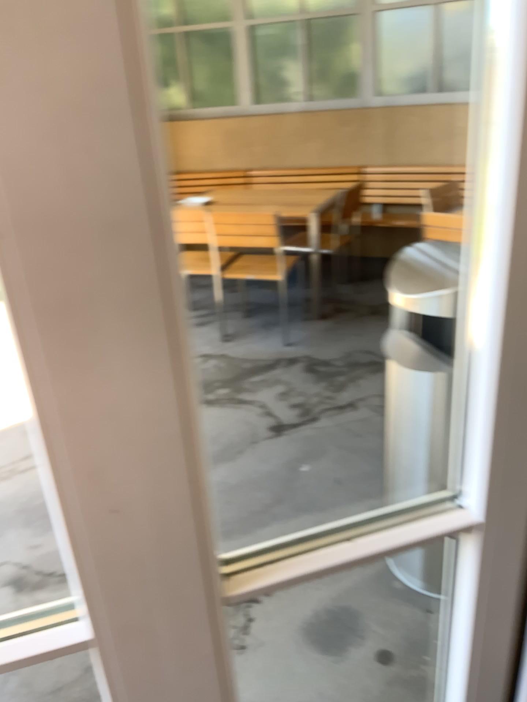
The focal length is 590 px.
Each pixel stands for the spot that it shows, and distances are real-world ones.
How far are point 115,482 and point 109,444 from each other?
0.05m

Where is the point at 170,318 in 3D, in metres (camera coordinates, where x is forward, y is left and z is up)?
(0.56, 0.09, 0.02)

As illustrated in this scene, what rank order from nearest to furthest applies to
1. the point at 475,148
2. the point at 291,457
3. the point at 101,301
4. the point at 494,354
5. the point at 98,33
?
the point at 98,33
the point at 101,301
the point at 475,148
the point at 494,354
the point at 291,457

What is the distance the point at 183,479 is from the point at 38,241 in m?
0.29

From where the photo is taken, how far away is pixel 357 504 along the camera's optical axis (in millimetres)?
1364

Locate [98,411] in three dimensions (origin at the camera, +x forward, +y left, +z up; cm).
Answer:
(58, 16, -7)

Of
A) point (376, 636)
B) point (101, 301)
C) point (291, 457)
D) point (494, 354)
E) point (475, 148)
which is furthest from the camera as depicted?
point (291, 457)

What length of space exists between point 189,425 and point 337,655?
1377 mm

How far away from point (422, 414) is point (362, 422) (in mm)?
640

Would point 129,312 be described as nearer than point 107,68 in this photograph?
No

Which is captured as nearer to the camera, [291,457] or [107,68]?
[107,68]

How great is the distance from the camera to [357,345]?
3.71 metres

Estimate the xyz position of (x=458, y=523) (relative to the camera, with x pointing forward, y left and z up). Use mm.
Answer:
(806, -267, -246)

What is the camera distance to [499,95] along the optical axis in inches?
24.3

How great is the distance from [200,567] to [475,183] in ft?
1.77

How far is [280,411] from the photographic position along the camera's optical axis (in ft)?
9.92

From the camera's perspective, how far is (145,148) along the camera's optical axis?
0.52 metres

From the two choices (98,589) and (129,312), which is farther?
(98,589)

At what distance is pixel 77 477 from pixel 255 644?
4.41ft

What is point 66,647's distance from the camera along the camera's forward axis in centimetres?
69

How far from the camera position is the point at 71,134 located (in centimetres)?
49

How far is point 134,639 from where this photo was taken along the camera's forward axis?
71cm

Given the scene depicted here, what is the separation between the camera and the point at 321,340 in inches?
148
